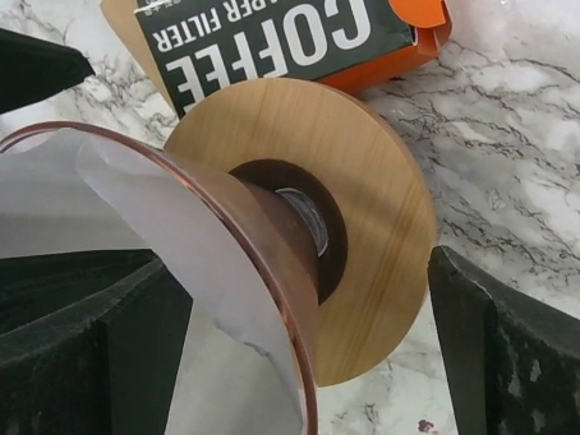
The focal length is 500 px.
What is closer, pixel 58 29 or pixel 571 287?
pixel 571 287

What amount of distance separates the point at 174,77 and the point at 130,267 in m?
0.146

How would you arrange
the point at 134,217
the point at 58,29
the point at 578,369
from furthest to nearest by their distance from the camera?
1. the point at 58,29
2. the point at 134,217
3. the point at 578,369

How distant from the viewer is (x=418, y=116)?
0.859ft

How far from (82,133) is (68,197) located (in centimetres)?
3.2

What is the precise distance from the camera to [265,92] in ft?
0.593

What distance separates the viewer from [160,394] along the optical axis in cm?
12.4

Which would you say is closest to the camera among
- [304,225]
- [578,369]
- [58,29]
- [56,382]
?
[578,369]

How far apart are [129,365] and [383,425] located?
24.1 centimetres

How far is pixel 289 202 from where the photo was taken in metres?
0.182

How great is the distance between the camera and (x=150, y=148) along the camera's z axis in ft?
0.345

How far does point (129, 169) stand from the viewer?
4.12 inches

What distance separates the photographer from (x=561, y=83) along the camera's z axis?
227mm

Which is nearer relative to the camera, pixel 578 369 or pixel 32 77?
pixel 578 369

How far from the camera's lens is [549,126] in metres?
0.233

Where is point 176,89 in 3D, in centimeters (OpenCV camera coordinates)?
(-5.9, -6.7, 26.3)

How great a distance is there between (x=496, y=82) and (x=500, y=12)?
3.4 cm

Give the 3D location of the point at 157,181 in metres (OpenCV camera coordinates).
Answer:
(-0.027, -0.007, 0.105)

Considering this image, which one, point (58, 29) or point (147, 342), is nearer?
point (147, 342)

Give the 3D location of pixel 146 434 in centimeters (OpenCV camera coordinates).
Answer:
(-3.2, 4.8, 11.6)

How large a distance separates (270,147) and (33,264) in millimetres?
88

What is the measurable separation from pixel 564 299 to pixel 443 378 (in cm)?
8.1

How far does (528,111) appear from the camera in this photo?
0.775 ft
